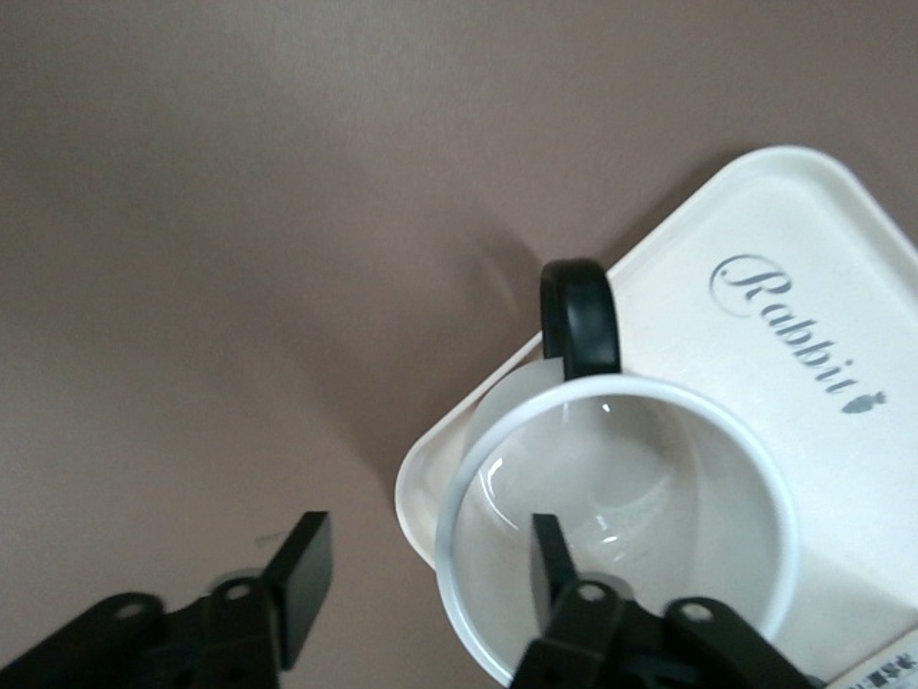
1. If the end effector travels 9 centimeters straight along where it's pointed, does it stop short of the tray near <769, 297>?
no
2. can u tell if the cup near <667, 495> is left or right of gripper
Right!
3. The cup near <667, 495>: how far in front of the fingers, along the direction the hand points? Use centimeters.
6 centimeters.
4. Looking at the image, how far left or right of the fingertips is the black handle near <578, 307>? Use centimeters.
From here, 4 centimeters right.
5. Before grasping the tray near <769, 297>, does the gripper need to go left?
no
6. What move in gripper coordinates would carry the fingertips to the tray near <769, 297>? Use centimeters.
It's 13 centimeters right, 8 centimeters up and 6 centimeters forward.
